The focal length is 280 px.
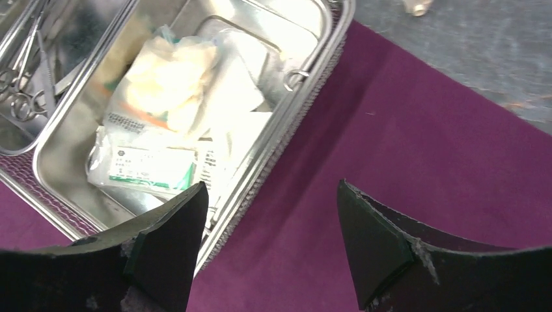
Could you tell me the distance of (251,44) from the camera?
0.251 m

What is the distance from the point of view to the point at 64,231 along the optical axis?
0.198 m

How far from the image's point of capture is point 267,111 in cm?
24.6

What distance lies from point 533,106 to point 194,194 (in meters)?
0.269

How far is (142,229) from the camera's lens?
3.31 inches

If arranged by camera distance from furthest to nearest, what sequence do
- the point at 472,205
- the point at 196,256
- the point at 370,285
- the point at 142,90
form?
the point at 142,90
the point at 472,205
the point at 196,256
the point at 370,285

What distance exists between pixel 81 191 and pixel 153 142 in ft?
0.261

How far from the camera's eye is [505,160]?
22.1 cm

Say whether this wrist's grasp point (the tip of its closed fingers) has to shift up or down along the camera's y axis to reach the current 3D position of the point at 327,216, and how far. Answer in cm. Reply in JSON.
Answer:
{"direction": "down", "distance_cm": 3.3}

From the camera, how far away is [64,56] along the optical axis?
0.963 feet

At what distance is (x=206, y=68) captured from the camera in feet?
0.774

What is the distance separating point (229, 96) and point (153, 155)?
0.085 metres

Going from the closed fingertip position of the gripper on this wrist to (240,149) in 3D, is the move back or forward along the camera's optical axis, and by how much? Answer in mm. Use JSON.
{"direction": "forward", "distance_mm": 83}

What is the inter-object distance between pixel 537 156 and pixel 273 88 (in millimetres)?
218

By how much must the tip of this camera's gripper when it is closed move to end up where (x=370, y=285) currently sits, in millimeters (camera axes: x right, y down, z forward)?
(36, 29, -51)

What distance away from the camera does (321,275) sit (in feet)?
0.755

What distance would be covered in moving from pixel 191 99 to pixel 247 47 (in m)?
0.069

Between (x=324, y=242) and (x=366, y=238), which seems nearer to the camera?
(x=366, y=238)

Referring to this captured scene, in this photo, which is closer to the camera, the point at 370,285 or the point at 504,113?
the point at 370,285

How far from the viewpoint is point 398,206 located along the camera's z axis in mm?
228

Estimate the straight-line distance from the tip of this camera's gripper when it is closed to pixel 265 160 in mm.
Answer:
44

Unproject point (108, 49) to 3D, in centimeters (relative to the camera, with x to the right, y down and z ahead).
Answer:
(-14.0, -9.1, 23.6)

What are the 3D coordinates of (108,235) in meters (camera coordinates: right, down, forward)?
(-0.047, 0.022, 0.080)

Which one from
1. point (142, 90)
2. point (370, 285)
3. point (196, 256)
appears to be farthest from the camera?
point (142, 90)

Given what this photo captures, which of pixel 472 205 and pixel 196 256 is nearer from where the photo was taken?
pixel 196 256

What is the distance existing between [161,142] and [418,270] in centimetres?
22.8

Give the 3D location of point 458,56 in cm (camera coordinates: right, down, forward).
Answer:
(15.6, -8.6, 23.7)
